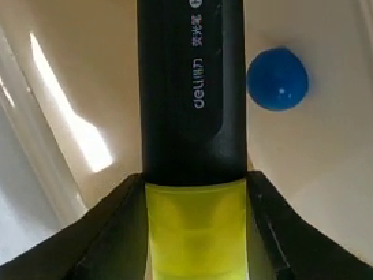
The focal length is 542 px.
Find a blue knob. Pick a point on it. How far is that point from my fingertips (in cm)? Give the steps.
Where the fingertips would meet: at (196, 183), depth ≈ 14.9 cm
Blue knob: at (278, 77), depth ≈ 16.0 cm
Forward = object depth - fingertip depth = 16.0 - 14.9 = 1.1 cm
Right of the fingertips ≈ 2.4 cm
Down from the fingertips ≈ -3.0 cm
Straight-line distance = √(forward² + right² + down²) = √(1.1² + 2.4² + (-3.0)²) = 4.0 cm
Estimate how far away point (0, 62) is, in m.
0.235
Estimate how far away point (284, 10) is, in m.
0.154
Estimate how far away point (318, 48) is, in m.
0.150
